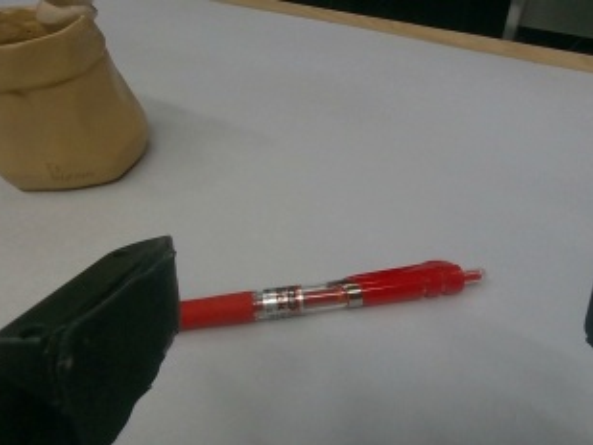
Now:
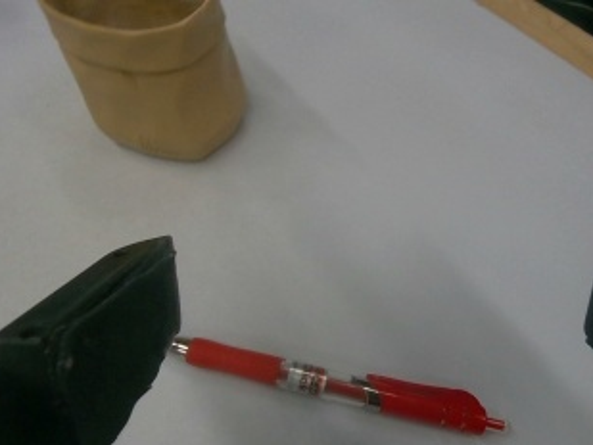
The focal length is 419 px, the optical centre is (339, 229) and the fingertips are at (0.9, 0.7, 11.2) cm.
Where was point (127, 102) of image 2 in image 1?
[25, 127]
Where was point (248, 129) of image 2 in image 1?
[157, 148]
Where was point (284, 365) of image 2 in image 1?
[256, 296]
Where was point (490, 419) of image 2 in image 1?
[466, 272]
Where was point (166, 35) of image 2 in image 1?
[48, 43]
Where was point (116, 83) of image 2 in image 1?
[8, 108]
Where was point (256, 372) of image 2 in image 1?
[231, 314]
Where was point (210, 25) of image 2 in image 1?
[91, 39]
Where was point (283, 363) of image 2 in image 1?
[254, 295]
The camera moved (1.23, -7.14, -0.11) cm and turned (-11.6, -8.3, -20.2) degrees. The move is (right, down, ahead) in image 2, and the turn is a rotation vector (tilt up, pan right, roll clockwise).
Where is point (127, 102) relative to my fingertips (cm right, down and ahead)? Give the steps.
Match in image 1: (25, 127)
Lens distortion: small
Corrected for the turn = (25, 127) rotated by (11.6, 8.3, 20.2) degrees = (153, -50)
Shift in y = -50 - 102 = -152 px
Pixels from centre = -50 - 229 = -279 px
Depth = (focal length * move down - pixels from centre * move ahead) / shift = (419 * (-7.14) - (-279) * (-0.11)) / (-152) = (-2991.66 - 30.69) / (-152) = -3022.35 / (-152) = 19.9 cm
Right of the camera = (x - centre x) * depth / focal length = (127 - 339) * 19.9 / 419 = -10.1 cm
Down from the camera = (y - centre y) * depth / focal length = (102 - 229) * 19.9 / 419 = -6.0 cm
From the fingertips = (right, down, depth) - fingertips = (-10.1, -6.0, 19.9) - (0.9, 0.7, 11.2) = (-11.0, -6.7, 8.7) cm
Is that point where the fingertips would close? no
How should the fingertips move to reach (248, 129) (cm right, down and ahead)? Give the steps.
Match in image 1: (157, 148)
Lens distortion: small
Corrected for the turn = (157, 148) rotated by (11.6, 8.3, 20.2) degrees = (268, 12)
Shift in y = 12 - 129 = -117 px
Pixels from centre = 12 - 229 = -217 px
Depth = (focal length * move down - pixels from centre * move ahead) / shift = (419 * (-7.14) - (-217) * (-0.11)) / (-117) = (-2991.66 - 23.87) / (-117) = -3015.53 / (-117) = 25.8 cm
Right of the camera = (x - centre x) * depth / focal length = (248 - 339) * 25.8 / 419 = -5.6 cm
Down from the camera = (y - centre y) * depth / focal length = (129 - 229) * 25.8 / 419 = -6.2 cm
From the fingertips = (right, down, depth) - fingertips = (-5.6, -6.2, 25.8) - (0.9, 0.7, 11.2) = (-6.5, -6.9, 14.6) cm
Is that point where the fingertips would close? no
